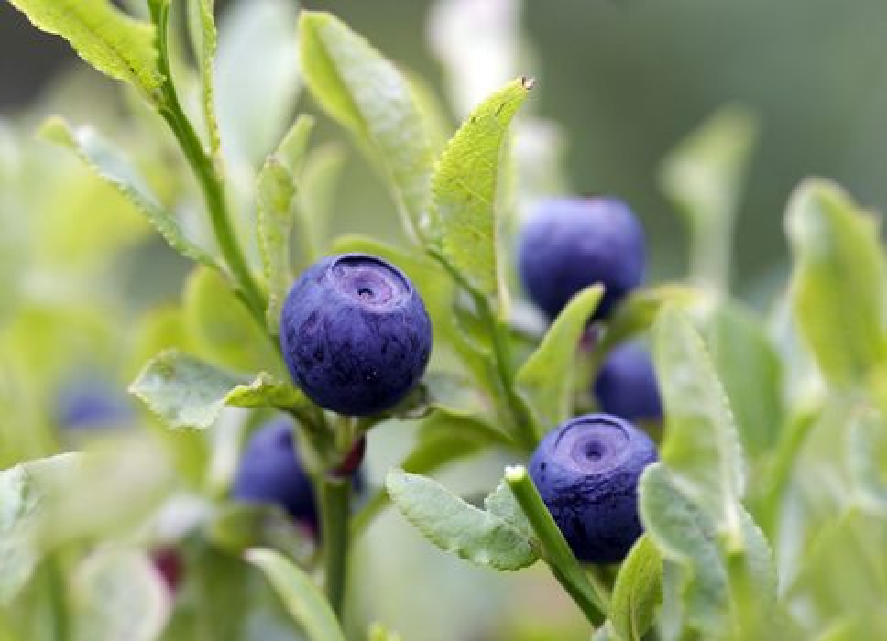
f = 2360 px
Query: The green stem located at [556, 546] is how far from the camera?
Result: approximately 0.125 m
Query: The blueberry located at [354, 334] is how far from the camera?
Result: approximately 0.128 m
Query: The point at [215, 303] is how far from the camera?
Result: approximately 0.152 m
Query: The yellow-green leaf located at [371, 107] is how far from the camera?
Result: approximately 0.143 m
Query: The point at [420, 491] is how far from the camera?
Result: approximately 0.124 m
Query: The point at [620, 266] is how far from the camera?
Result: approximately 0.154 m
